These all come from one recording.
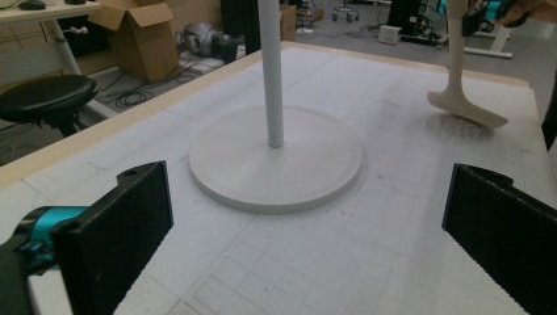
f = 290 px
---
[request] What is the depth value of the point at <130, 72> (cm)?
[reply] It's roughly 226 cm from the lens.
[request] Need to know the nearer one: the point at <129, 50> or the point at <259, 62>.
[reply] The point at <259, 62> is the nearer one.
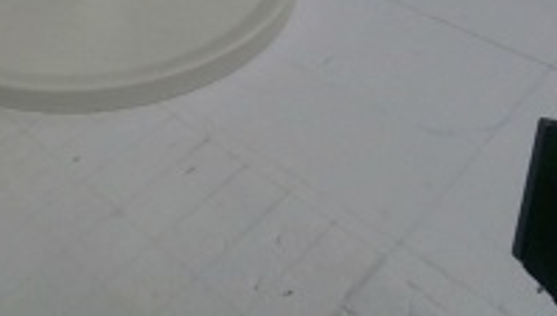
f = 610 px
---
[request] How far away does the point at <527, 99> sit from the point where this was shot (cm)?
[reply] About 27 cm from the camera.
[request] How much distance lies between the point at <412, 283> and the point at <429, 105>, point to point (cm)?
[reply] Best guess: 9 cm.
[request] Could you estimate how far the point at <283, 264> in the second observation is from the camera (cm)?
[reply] 20 cm from the camera.
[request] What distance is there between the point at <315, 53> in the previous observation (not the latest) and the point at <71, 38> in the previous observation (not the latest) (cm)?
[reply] Estimated: 223 cm.
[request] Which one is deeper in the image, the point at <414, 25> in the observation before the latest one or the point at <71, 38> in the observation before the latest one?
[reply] Looks like the point at <414, 25> in the observation before the latest one.
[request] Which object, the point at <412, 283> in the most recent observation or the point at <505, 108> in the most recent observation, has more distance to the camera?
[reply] My answer is the point at <505, 108> in the most recent observation.
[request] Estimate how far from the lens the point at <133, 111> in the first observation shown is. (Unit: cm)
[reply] About 46 cm from the camera.
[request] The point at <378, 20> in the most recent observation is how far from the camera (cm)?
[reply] Close to 30 cm.
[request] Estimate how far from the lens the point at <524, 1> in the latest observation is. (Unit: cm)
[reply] About 32 cm from the camera.
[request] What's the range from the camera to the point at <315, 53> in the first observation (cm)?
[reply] It's about 68 cm away.
